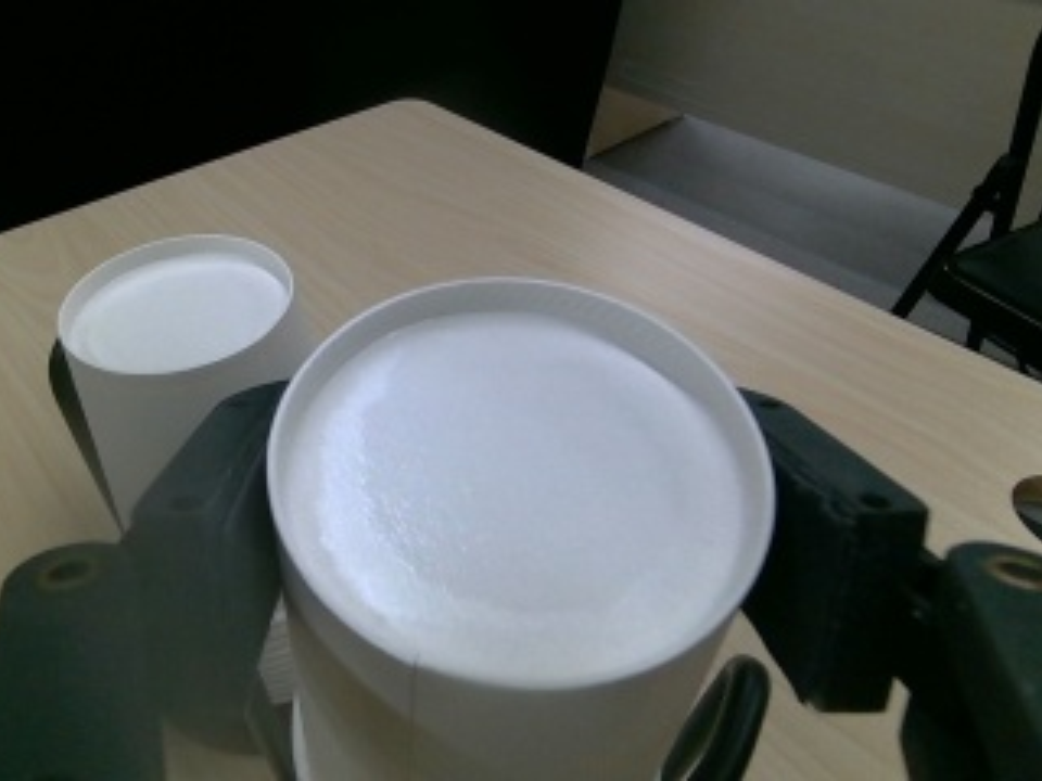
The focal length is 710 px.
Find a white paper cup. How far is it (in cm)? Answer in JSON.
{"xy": [180, 320], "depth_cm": 16.1}
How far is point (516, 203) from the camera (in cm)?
50.0
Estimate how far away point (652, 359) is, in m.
0.093
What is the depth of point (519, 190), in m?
0.513
